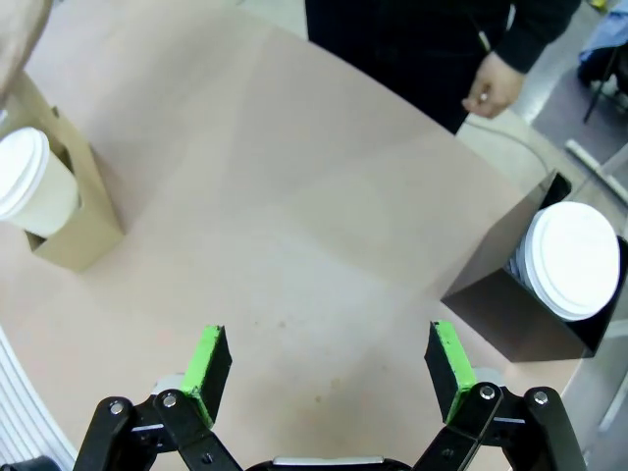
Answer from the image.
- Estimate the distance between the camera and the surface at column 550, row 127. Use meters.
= 1.468
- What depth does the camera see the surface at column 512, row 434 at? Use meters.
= 0.083
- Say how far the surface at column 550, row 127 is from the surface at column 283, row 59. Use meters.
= 1.635
